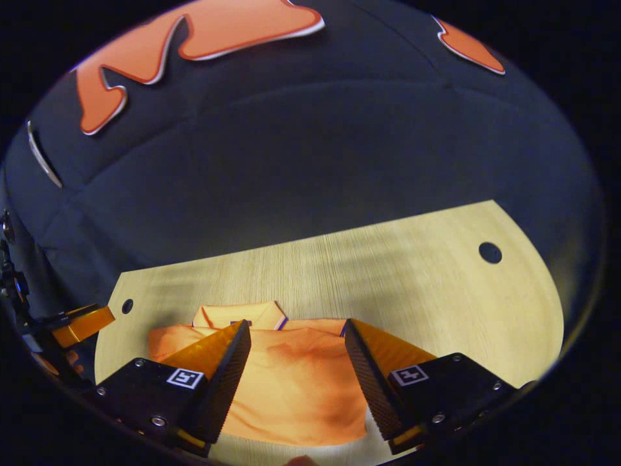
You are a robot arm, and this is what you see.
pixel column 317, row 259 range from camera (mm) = 362
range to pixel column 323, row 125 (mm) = 231
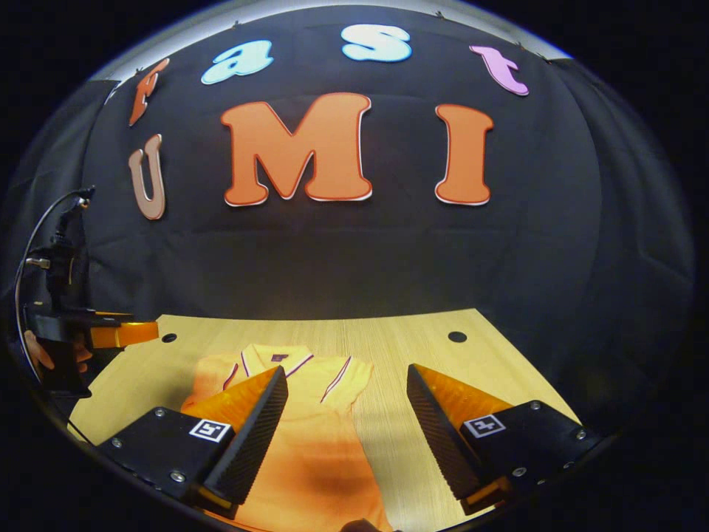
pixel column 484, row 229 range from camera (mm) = 584
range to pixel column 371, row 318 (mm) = 680
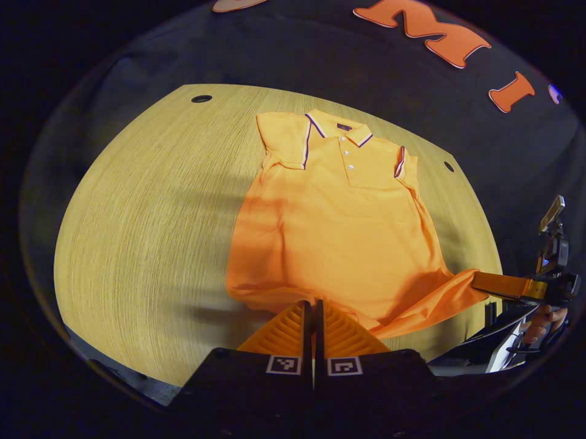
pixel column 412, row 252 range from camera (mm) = 284
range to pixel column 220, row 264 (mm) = 218
